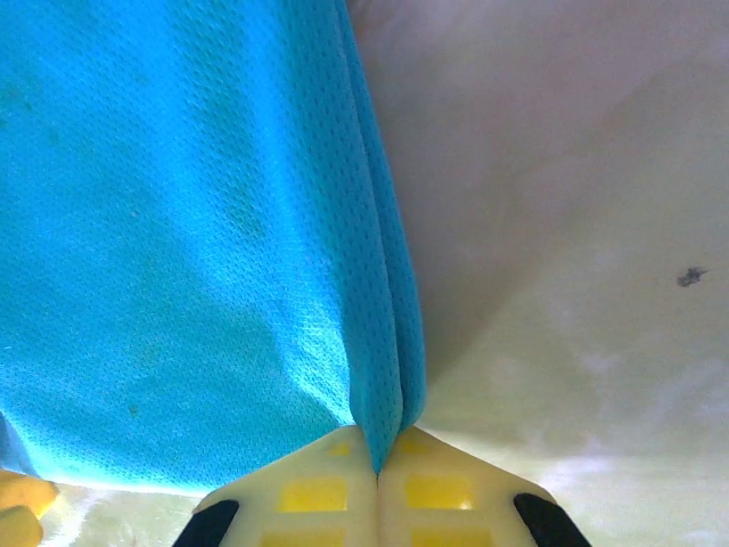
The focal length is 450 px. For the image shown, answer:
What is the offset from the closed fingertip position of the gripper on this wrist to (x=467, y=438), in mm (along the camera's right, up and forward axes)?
(20, 1, 4)

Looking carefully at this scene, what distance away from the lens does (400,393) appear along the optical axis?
0.083 meters

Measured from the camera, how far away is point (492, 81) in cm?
6.6

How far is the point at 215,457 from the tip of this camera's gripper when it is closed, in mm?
54

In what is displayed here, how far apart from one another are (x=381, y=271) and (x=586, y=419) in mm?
49

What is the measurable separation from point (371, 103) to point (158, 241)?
0.057 meters

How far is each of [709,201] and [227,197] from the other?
3.13 inches

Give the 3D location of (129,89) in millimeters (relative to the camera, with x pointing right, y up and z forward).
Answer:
(-46, 36, 85)

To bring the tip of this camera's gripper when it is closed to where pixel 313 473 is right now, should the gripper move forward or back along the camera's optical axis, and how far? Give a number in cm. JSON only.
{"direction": "back", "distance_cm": 2.1}

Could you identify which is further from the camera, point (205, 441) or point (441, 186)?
point (205, 441)

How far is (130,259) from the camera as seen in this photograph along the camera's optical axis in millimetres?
103

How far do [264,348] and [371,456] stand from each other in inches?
1.43

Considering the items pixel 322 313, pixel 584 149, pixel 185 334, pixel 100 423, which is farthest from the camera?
pixel 100 423

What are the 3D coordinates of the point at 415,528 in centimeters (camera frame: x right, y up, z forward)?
(0.6, -3.3, 5.7)

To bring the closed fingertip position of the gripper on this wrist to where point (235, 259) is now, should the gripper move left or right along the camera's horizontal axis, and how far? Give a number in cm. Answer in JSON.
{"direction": "left", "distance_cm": 2.9}

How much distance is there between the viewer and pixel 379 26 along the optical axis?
0.224 ft

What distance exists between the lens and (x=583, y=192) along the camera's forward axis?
68 mm

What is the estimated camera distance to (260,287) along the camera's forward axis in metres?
0.092

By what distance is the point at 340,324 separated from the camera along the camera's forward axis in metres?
0.082

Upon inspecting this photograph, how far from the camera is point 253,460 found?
11.7 centimetres

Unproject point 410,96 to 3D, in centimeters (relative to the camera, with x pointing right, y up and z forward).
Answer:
(0.7, 2.9, 7.1)

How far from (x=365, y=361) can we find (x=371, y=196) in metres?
0.029

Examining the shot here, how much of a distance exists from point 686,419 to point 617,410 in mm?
11

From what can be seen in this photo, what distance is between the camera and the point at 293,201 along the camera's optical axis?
78 millimetres

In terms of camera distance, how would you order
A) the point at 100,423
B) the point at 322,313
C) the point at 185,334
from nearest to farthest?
the point at 322,313
the point at 185,334
the point at 100,423

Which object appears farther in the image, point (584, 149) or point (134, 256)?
point (134, 256)

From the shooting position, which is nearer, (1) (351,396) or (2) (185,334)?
(1) (351,396)
